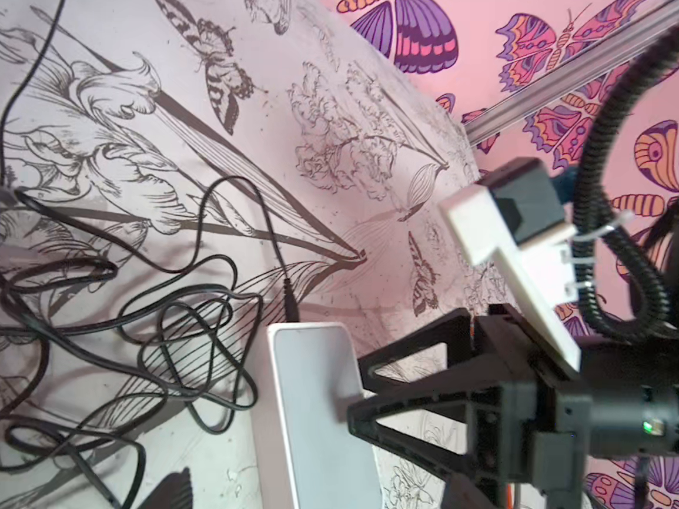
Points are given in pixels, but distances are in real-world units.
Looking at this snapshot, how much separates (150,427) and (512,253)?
172 mm

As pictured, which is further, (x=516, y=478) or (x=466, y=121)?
(x=466, y=121)

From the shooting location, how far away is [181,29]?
0.252 m

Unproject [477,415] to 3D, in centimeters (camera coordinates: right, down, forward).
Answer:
(6.4, 7.1, 18.7)

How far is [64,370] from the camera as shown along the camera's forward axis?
14.0 centimetres

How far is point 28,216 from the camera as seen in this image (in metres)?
0.148

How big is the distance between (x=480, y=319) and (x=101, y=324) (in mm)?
192

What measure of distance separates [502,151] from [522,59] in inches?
6.41

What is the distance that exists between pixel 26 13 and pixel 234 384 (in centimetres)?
18.6

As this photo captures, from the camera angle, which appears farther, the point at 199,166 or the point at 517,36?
the point at 517,36

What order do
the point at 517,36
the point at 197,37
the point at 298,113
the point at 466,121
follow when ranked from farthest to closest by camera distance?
1. the point at 466,121
2. the point at 517,36
3. the point at 298,113
4. the point at 197,37

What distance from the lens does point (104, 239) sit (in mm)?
168

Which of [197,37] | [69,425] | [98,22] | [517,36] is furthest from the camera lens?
[517,36]

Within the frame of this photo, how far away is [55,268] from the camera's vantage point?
14.9 cm

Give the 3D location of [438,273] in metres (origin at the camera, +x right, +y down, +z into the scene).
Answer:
(0.107, 0.020, 0.447)

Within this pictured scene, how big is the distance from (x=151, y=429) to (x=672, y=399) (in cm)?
23.2

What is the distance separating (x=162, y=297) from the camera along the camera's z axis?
0.180 metres

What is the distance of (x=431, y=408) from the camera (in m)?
0.189

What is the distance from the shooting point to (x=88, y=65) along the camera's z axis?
191 mm

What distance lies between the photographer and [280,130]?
0.301 m

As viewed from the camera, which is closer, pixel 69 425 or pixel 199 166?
pixel 69 425

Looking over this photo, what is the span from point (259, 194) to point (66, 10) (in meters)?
0.129

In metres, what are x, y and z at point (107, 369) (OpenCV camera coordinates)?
(-0.093, 0.043, 0.151)
